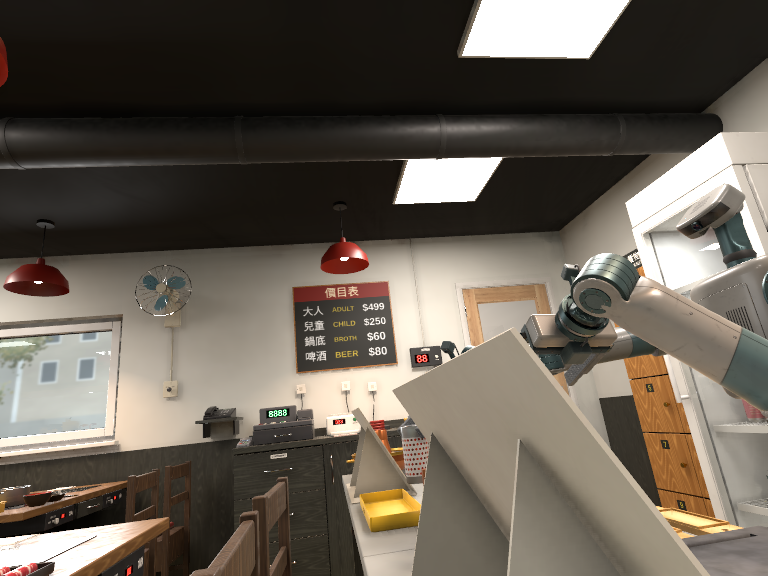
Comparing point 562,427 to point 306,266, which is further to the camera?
point 306,266

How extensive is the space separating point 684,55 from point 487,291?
7.148 ft

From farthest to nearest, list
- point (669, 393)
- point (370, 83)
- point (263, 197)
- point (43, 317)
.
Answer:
point (43, 317), point (263, 197), point (669, 393), point (370, 83)

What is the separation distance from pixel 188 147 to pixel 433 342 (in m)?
2.387

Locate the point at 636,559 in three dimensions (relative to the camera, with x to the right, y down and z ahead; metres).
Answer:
(0.139, 0.149, 0.239)

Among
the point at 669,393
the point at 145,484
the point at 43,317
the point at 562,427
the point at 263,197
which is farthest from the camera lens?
the point at 43,317

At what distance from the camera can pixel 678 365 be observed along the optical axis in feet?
6.723

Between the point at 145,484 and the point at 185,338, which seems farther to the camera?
the point at 185,338

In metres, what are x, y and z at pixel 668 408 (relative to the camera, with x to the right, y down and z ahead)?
(1.634, 0.692, 2.500)

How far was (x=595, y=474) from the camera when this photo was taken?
0.223m

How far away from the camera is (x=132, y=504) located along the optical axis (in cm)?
214.4

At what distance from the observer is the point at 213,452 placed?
3216 mm

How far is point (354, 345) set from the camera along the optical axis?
11.706ft

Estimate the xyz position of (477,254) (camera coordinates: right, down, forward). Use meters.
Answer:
(0.851, -0.305, 3.964)

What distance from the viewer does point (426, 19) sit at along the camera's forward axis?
1756 mm

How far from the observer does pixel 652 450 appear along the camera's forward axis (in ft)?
8.682

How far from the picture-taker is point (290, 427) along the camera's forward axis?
9.324 feet

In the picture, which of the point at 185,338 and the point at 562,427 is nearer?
the point at 562,427

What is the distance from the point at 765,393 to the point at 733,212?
708 millimetres

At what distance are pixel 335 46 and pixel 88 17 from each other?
0.911m

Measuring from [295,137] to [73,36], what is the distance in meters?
0.905

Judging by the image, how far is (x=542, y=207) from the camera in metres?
3.591

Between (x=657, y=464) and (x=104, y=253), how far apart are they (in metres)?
4.250
